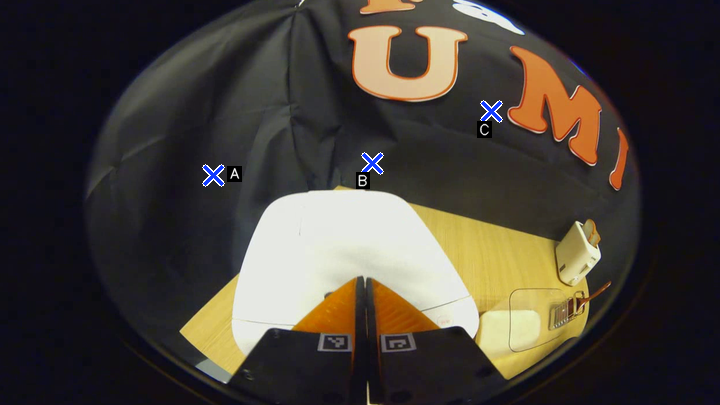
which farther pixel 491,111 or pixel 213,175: pixel 213,175
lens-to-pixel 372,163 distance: 59cm
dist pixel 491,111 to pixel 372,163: 41cm
